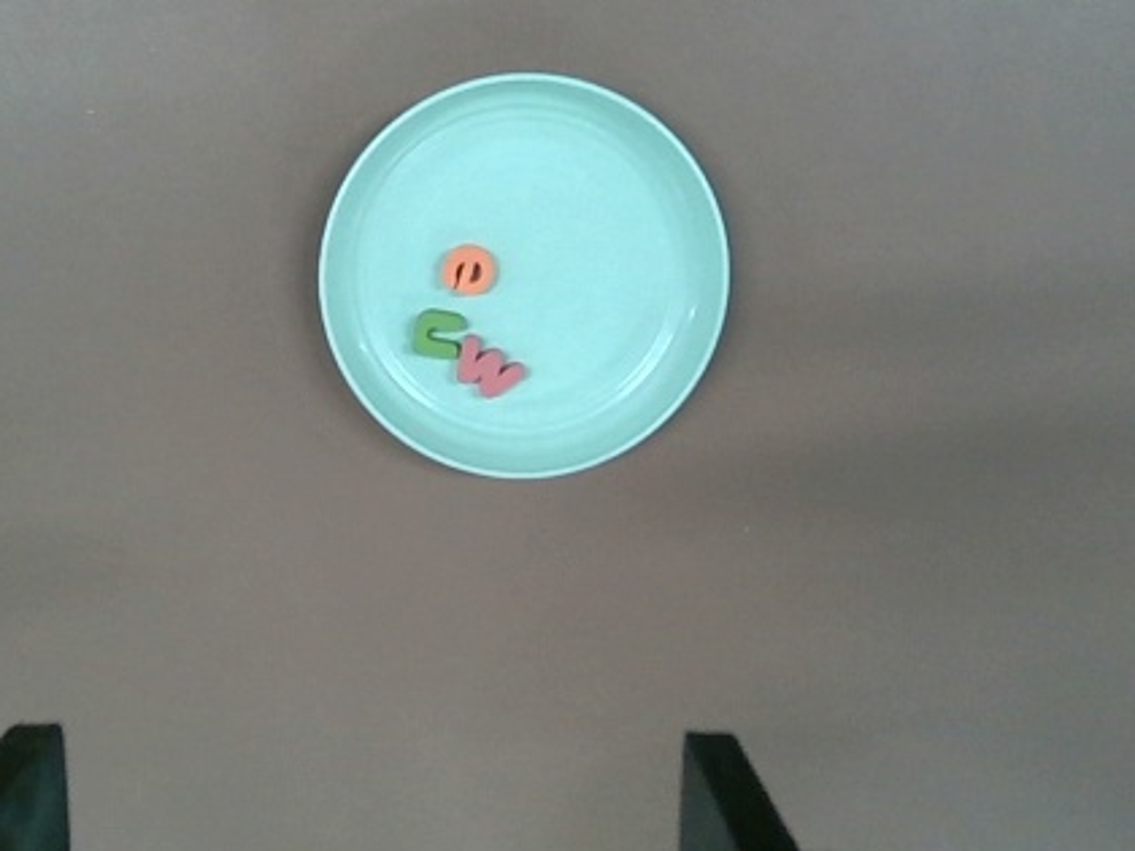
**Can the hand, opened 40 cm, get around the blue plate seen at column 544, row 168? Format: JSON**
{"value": true}

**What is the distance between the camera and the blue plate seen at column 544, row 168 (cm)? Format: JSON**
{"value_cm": 51.4}

